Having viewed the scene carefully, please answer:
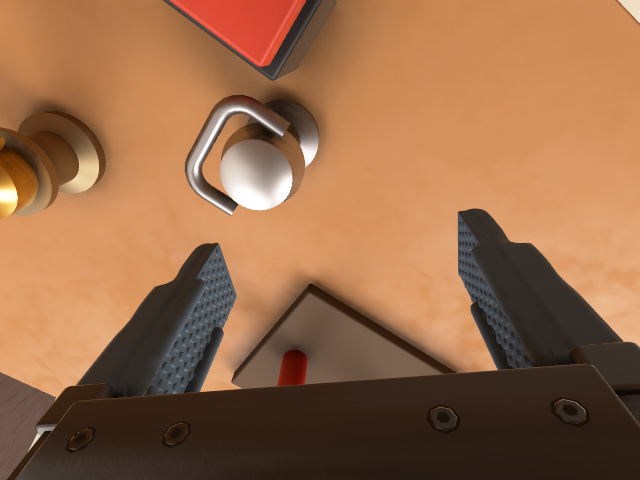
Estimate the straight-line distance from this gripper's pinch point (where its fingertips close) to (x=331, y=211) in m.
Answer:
0.121

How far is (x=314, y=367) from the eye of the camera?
0.326 meters

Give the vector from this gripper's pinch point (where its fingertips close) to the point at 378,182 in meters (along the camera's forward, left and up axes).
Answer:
(0.105, -0.033, 0.047)

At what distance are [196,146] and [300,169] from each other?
0.049 m

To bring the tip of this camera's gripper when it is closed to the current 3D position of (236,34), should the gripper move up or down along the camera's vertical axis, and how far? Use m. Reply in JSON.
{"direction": "up", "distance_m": 0.083}

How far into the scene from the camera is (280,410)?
0.205 ft

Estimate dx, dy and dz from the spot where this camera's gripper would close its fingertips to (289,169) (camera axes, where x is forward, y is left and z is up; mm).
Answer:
(17, 21, 39)

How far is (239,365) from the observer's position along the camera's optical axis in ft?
1.148

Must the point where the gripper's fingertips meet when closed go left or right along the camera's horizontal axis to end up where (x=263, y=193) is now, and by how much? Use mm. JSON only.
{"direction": "left", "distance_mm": 34}

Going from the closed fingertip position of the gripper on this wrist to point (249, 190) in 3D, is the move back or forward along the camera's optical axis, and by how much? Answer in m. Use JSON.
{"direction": "forward", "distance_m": 0.020}

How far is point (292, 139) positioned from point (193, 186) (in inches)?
2.08

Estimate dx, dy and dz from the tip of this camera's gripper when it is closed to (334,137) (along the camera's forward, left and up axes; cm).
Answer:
(9.3, -0.2, 7.5)

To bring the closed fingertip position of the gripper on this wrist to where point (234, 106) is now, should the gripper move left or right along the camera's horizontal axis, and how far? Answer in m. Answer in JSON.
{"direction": "left", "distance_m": 0.045}

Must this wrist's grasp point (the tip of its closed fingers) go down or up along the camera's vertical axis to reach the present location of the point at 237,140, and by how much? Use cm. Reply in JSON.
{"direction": "up", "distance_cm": 5.4}

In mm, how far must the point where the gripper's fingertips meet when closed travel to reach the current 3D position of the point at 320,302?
146

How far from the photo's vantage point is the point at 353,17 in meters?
0.213

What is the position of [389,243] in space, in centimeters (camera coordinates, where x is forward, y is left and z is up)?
(28.0, -5.2, -0.3)

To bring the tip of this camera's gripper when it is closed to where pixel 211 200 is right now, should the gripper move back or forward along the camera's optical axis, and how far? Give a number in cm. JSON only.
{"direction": "forward", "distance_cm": 2.9}

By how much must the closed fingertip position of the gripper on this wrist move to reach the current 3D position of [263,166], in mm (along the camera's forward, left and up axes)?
(14, 33, 40)

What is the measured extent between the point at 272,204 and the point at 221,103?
50mm
